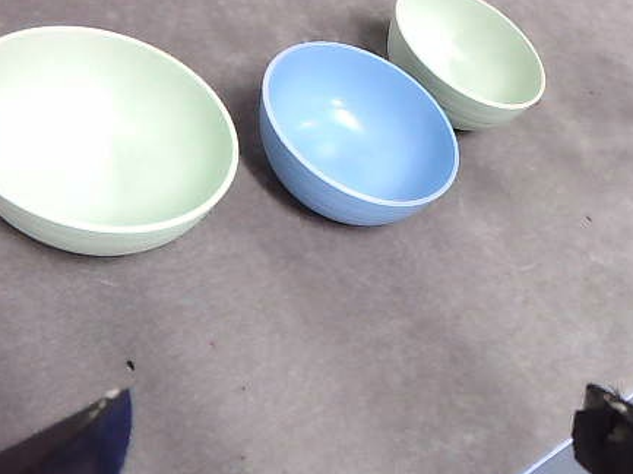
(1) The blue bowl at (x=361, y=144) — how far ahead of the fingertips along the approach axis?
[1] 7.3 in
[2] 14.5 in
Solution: 2
